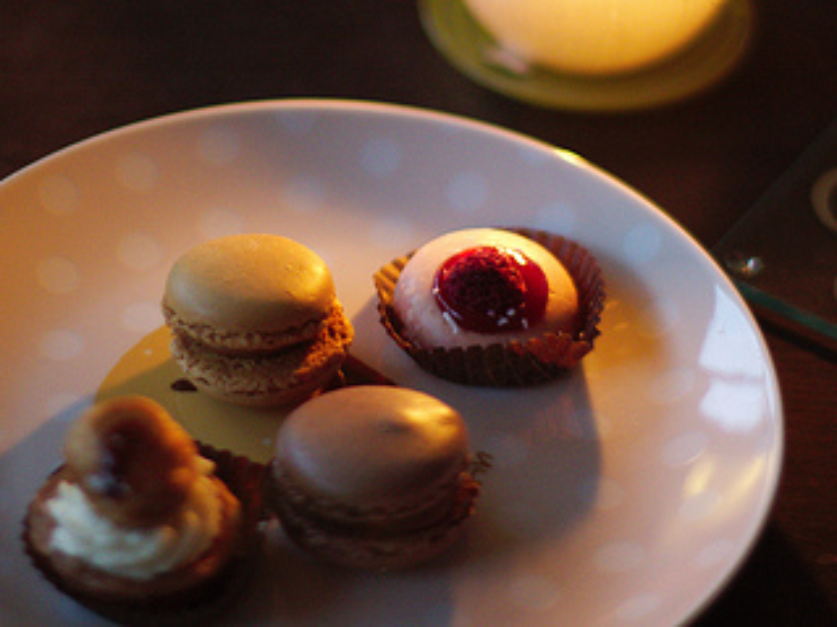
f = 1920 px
Estimate the real-world distance between the macaron at (373,476) and the point at (27,221). In cm, please. No need to be exact.
13 centimeters
Which object lies further away from the lens, the candle holder at (578,87) or the point at (27,221)?
the candle holder at (578,87)
Distance of the macaron at (373,476) from the lens (cm)? No need to be exact.
42 centimeters
Please tell me the depth of the white cream filling as seen from the camera. In cm, please. No need to be exact.
41 centimeters
So how much further back is the point at (6,32) than the point at (526,444), then (cm)? No need to be exact.
14 centimeters
What's the range from the camera to the point at (98,329) (cm)? No need to be exact.
49 centimeters
Now find how far the candle holder at (578,87) is from the white cream filling at (137,544). In cm, please. No need to be exact.
23 centimeters
What's the length of the vector from the point at (6,32) to the point at (526,444) (cm)? No need to be exact.
23 centimeters
